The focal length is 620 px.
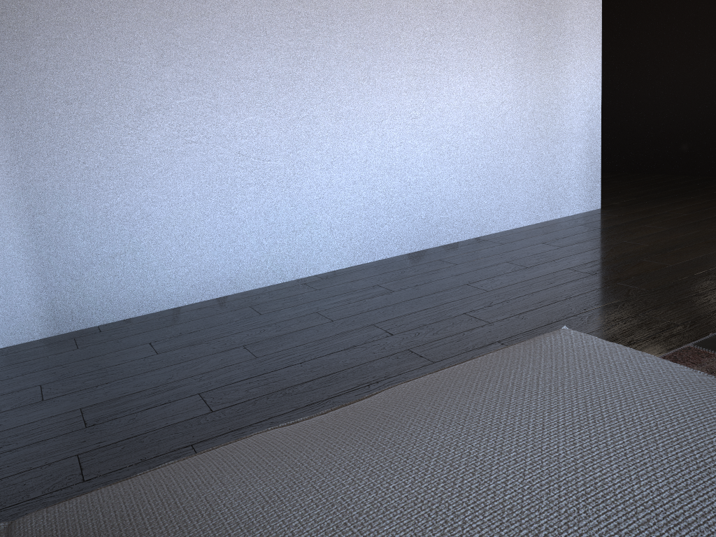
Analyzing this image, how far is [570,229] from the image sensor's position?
3638 millimetres

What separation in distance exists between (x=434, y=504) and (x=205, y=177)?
7.91ft

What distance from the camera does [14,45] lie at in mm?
2376

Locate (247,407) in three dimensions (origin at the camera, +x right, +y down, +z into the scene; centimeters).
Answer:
(-32, 39, 180)

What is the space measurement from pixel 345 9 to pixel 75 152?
1431 mm

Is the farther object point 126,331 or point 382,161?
point 382,161

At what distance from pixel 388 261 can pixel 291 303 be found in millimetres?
745

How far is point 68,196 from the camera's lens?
2.56m

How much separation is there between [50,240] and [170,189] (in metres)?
0.53

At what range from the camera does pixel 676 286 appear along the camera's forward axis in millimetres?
2482

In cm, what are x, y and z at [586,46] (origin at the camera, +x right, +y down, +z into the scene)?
(141, -140, 384)

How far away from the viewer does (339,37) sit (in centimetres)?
302

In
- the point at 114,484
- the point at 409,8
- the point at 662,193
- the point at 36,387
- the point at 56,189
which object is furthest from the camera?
the point at 662,193

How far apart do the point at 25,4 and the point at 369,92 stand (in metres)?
1.55

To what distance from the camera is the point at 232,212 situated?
115 inches

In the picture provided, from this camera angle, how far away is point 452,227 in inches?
141

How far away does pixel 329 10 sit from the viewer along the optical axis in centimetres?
298

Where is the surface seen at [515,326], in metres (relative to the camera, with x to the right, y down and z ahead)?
(0.57, 0.19, 2.22)

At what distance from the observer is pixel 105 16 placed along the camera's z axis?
2.51 m

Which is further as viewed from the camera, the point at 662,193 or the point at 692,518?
the point at 662,193

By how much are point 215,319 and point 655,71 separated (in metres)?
4.48

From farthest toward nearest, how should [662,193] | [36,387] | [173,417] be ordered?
[662,193]
[36,387]
[173,417]

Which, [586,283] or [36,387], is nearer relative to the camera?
[36,387]
